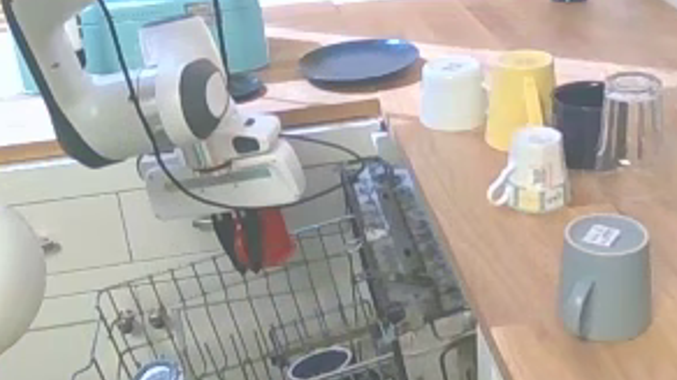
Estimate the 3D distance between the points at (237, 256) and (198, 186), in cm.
11.2
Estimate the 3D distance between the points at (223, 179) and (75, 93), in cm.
24.6
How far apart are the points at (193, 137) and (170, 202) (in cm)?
18.9
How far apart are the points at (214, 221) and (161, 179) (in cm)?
8.5
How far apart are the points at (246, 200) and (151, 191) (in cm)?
12.3
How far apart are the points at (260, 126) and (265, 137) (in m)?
0.022
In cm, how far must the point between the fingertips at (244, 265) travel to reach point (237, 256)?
2.2
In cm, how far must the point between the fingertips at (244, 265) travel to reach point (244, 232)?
5.5
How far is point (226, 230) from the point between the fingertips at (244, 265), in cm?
6.2
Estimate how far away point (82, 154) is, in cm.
96.7
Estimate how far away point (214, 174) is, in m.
1.124
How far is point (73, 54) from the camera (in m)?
0.895
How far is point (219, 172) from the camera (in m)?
1.122
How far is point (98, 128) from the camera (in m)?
0.957
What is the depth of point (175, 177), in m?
1.133
